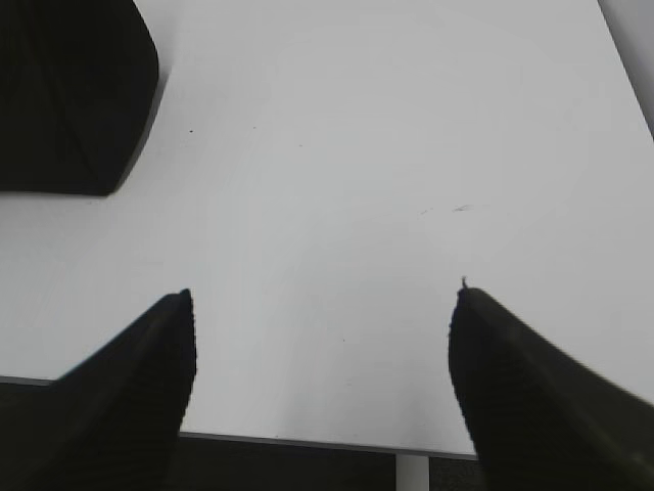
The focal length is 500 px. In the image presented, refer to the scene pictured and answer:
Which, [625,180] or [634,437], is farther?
[625,180]

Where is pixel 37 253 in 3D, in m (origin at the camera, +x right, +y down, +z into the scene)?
(-0.218, 0.020, 0.378)

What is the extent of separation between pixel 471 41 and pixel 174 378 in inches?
19.58

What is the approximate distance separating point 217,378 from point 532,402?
0.275 m

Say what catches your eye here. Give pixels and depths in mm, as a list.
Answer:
- bag (71, 96): 339 mm

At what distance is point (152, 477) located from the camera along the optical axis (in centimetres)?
9.5

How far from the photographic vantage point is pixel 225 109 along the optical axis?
46.1 centimetres

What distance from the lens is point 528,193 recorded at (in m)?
0.405

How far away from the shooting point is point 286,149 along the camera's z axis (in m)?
0.433

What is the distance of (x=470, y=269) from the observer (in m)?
0.367

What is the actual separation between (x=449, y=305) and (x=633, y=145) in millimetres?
231

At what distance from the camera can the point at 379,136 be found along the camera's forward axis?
1.447 feet

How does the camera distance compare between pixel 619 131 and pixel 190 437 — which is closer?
pixel 190 437

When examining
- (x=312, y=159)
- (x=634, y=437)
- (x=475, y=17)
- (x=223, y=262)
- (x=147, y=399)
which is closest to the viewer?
(x=634, y=437)

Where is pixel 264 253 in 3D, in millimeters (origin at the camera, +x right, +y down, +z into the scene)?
(-49, 20, 376)

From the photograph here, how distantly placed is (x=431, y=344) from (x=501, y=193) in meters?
0.144

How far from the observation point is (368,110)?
459 mm

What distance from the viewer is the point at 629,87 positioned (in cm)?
47.5
